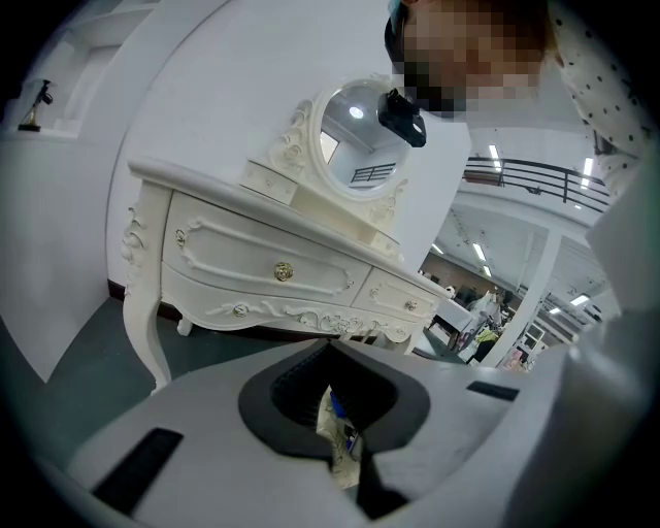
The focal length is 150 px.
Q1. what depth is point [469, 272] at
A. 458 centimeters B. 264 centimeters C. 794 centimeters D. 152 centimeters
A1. A

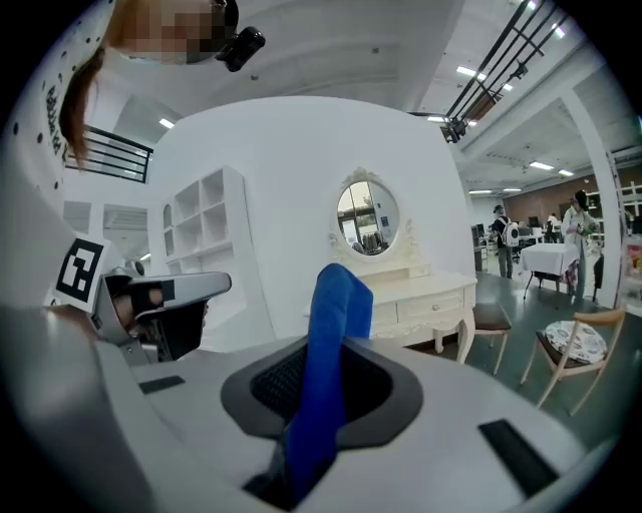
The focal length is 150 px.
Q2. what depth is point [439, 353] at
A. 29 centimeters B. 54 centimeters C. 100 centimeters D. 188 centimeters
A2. C

